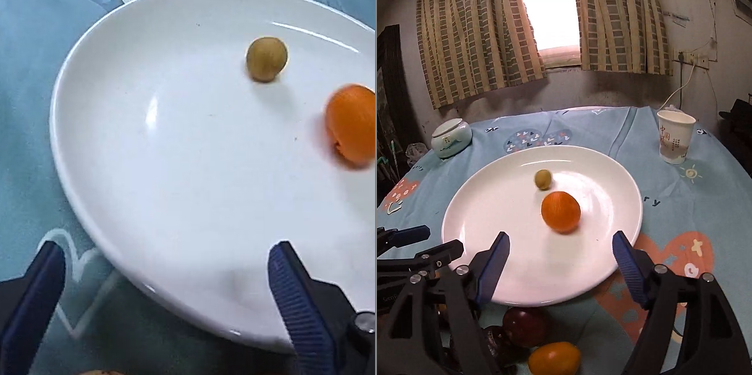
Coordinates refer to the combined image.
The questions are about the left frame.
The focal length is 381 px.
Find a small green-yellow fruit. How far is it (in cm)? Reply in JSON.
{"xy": [267, 57], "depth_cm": 23.0}
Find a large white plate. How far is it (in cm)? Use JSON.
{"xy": [165, 201], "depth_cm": 18.2}
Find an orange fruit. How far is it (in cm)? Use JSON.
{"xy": [360, 124], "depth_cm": 18.2}
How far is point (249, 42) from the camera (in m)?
0.26
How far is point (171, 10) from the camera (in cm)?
25.2
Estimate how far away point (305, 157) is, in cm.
20.7
